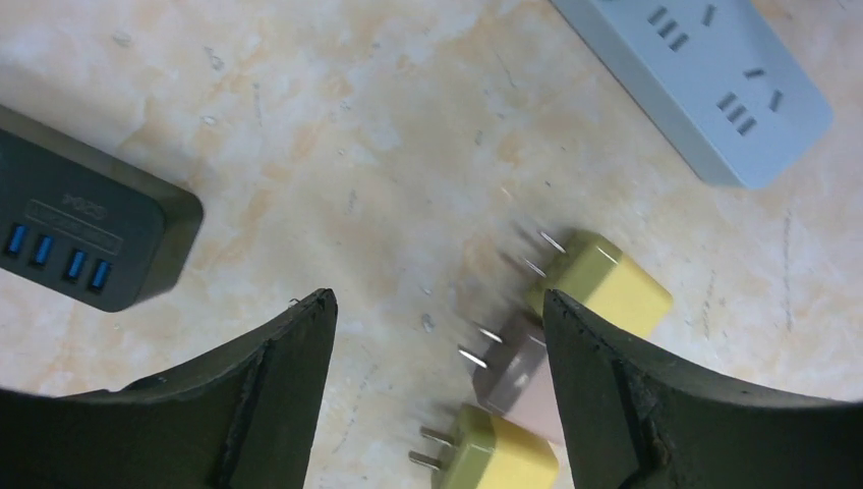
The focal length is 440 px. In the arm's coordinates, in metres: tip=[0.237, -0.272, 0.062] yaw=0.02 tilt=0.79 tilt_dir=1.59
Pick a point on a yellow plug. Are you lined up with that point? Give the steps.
Yellow plug: pixel (591, 272)
Where the gripper would land, going straight down: (438, 278)
Gap right in the image ~ 0.061 m
Gap up in the image ~ 0.007 m
Image right, in the arm's axes = (cos(yaw), sin(yaw)) = (cos(0.02), sin(0.02)) = (1.000, 0.020)
Image up, in the arm's axes = (-sin(yaw), cos(yaw)) = (-0.020, 1.000)
Move = gap right * image right + gap up * image up = 0.061 * (1.000, 0.020) + 0.007 * (-0.020, 1.000) = (0.061, 0.008) m
Goal = tip + move = (0.237, -0.272) + (0.061, 0.008) = (0.298, -0.264) m
Length of the move = sqrt(0.061**2 + 0.008**2) = 0.062 m
Lined up (within 0.02 m)? 0.062 >= 0.02, so no
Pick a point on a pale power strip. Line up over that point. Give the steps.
Pale power strip: pixel (696, 56)
Where the gripper would land, going straight down: (438, 278)
Gap right in the image ~ 0.096 m
Gap up in the image ~ 0.088 m
Image right, in the arm's axes = (cos(yaw), sin(yaw)) = (cos(0.02), sin(0.02)) = (1.000, 0.020)
Image up, in the arm's axes = (-sin(yaw), cos(yaw)) = (-0.020, 1.000)
Move = gap right * image right + gap up * image up = 0.096 * (1.000, 0.020) + 0.088 * (-0.020, 1.000) = (0.094, 0.090) m
Goal = tip + move = (0.237, -0.272) + (0.094, 0.090) = (0.331, -0.182) m
Length of the move = sqrt(0.094**2 + 0.090**2) = 0.130 m
Lined up before the move (within 0.02 m)? 0.130 >= 0.02, so no
